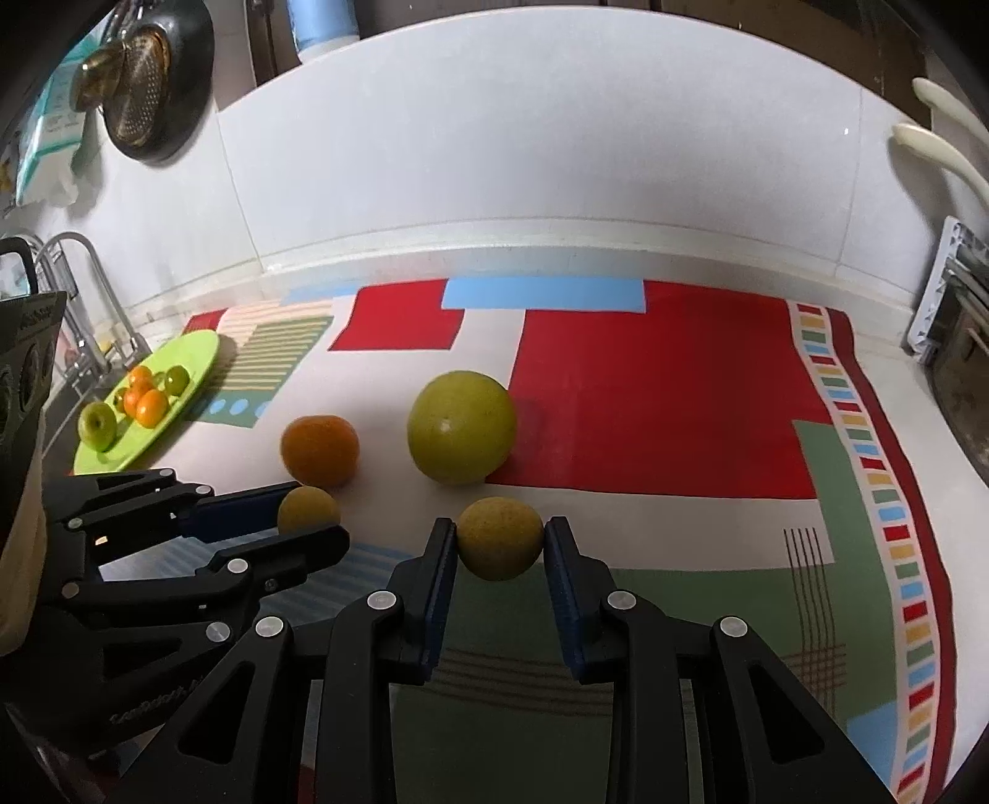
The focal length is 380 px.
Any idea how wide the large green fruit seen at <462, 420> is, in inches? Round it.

roughly 2 inches

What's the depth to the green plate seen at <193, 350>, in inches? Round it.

12 inches from the camera.

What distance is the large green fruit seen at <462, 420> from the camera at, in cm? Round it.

Its depth is about 15 centimetres.

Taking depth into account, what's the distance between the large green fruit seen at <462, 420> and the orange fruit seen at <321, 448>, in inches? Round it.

That's roughly 3 inches.

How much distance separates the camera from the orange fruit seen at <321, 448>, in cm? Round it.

16 centimetres or so.

